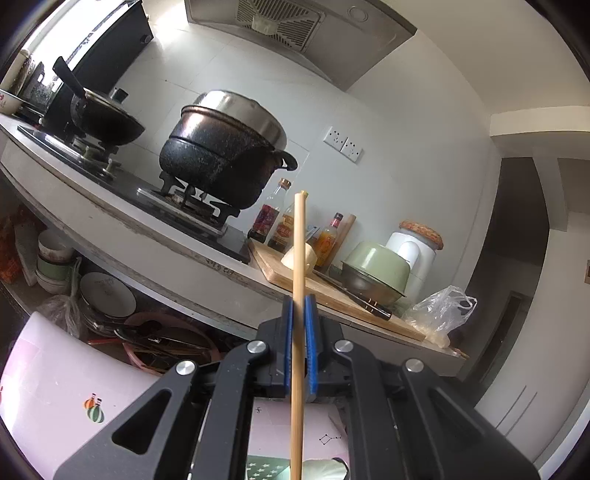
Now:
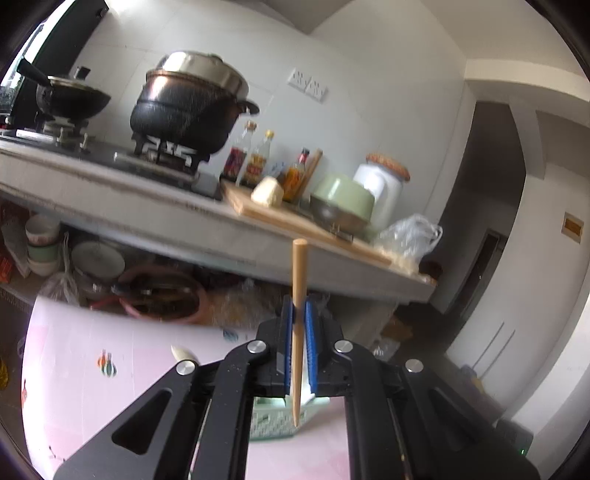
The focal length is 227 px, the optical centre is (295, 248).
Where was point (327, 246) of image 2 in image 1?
[359, 322]
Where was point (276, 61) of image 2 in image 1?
[313, 117]
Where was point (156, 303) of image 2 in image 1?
[163, 355]
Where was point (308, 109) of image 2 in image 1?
[343, 171]
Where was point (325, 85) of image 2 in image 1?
[361, 146]
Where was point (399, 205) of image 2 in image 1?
[430, 274]
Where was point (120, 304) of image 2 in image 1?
[122, 348]
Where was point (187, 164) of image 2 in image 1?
[215, 215]
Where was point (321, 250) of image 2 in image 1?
[353, 325]
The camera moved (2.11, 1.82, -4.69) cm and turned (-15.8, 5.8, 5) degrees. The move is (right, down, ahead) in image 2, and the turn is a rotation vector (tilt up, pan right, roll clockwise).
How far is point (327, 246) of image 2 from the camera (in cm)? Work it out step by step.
In image 1: (359, 322)
Lens distortion: small
With the camera's turn undone = (359, 322) rotated by (15.8, -5.8, -5) degrees = (336, 252)
Parallax in x = 336 − 327 = 9 px, too small to triangulate
Depth by eye ≈ 44.7 cm
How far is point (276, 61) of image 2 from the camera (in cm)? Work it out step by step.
In image 1: (313, 117)
Lens distortion: too large to triangulate
Depth by eye ≈ 69.9 cm
